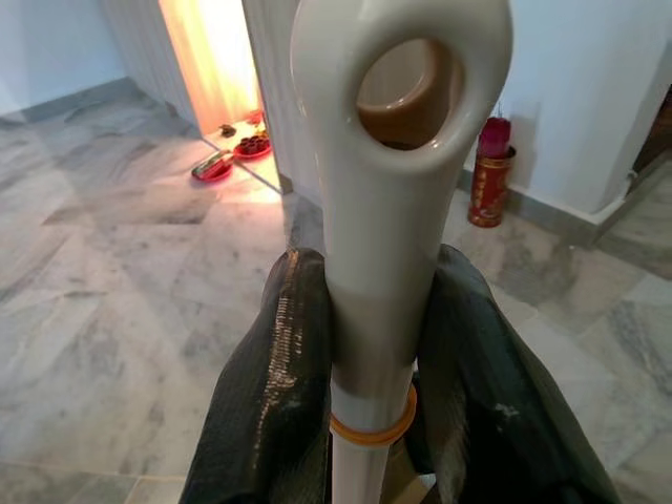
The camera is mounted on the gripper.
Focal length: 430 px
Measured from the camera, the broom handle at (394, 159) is 6.1 centimeters away.
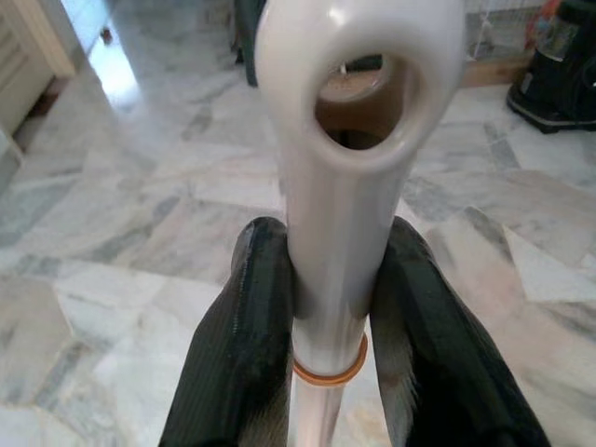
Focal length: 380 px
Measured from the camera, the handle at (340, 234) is 7.0 centimeters away.
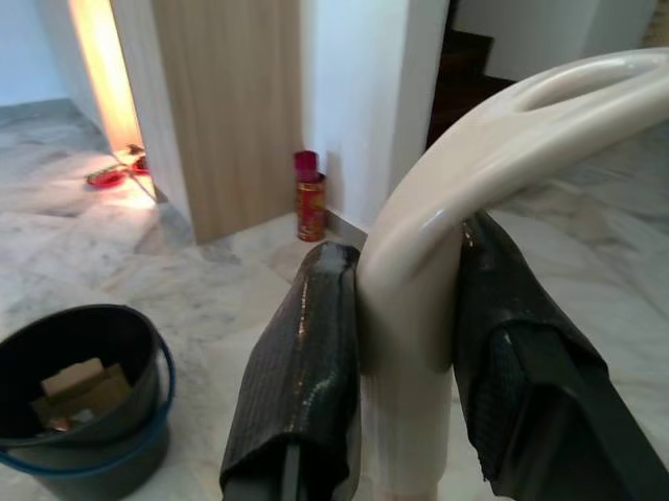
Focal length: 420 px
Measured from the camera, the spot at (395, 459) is 10.1 centimeters away.
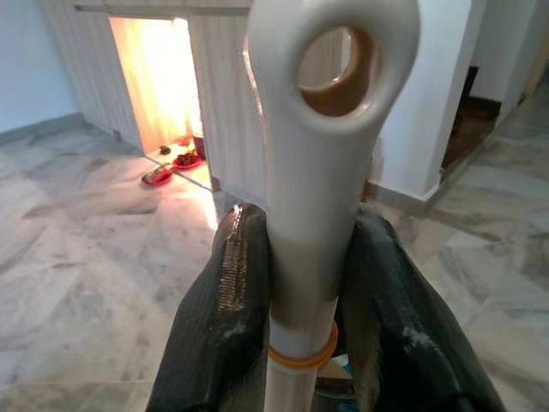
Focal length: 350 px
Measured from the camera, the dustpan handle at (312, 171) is 6.6 centimeters away.
